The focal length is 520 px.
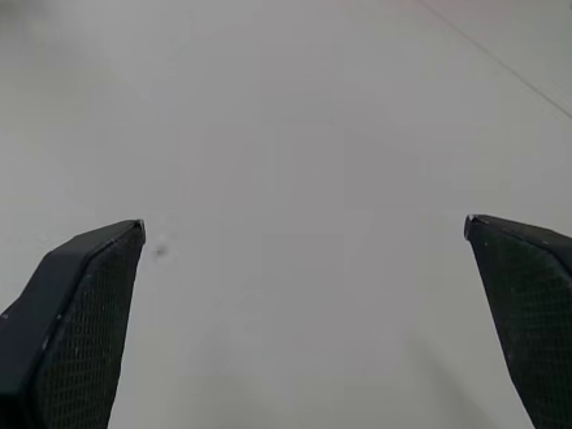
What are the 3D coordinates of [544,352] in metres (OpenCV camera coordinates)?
(0.038, 0.020, 0.078)

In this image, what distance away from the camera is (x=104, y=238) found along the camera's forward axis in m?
0.085

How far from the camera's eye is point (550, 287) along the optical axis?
77mm

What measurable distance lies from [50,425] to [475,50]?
325mm

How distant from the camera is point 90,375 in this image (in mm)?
71

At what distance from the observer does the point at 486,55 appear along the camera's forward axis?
31.9 cm

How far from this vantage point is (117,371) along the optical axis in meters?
0.084

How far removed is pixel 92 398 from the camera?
73 mm

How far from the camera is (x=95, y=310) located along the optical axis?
0.074 meters

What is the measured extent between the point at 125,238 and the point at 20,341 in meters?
0.032

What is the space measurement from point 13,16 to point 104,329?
0.297 meters

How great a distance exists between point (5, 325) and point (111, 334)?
0.066ft

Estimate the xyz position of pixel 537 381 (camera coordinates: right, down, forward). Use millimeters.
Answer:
(38, 25, 81)

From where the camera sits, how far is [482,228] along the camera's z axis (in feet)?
0.328

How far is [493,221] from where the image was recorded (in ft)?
0.324

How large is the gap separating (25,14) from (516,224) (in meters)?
0.315

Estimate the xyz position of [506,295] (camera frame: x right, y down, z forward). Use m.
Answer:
(0.038, 0.014, 0.090)
